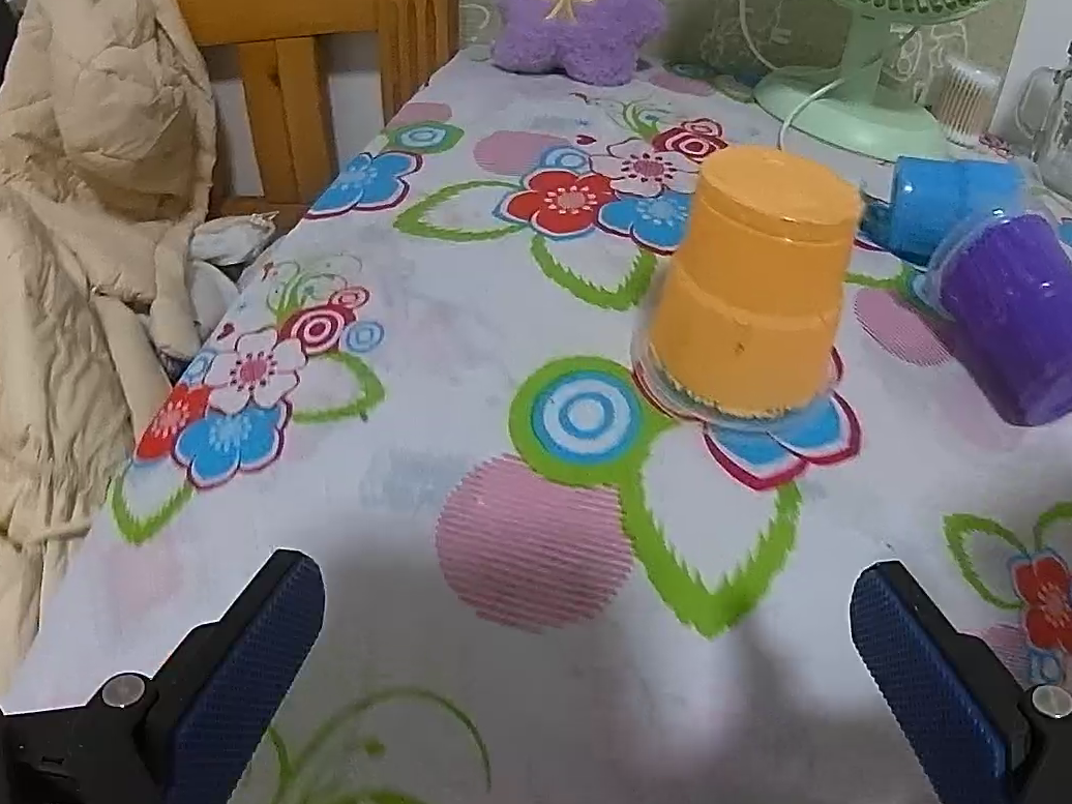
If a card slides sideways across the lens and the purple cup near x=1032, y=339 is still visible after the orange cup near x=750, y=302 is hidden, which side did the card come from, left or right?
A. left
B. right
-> A. left
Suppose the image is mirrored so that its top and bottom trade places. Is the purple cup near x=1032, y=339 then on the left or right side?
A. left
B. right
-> B. right
